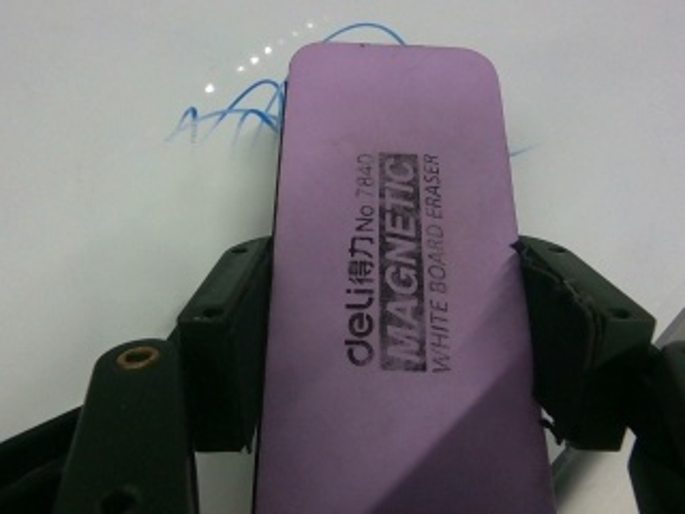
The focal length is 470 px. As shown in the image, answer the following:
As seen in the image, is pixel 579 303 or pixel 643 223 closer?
pixel 579 303

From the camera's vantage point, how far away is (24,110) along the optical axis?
0.482 feet

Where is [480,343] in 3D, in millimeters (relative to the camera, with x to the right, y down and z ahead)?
(24, 15, 79)

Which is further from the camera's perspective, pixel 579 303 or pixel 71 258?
pixel 71 258

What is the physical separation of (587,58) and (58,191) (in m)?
0.169

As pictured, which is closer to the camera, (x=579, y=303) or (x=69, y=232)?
(x=579, y=303)

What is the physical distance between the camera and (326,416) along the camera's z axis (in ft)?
0.244

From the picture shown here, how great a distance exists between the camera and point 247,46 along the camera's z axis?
0.154 metres

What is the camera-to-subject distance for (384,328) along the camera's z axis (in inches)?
3.15

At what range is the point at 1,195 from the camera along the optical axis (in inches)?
5.35

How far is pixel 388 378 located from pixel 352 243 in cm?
2.5

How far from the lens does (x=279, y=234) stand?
8.7cm

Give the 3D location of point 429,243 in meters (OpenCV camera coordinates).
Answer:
(0.016, -0.003, 0.086)

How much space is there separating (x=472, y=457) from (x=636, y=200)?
9.7cm

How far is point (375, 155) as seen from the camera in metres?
0.093

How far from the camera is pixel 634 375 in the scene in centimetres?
6.5

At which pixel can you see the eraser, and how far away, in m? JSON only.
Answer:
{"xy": [399, 266], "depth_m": 0.084}

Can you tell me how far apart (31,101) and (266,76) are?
0.075 metres
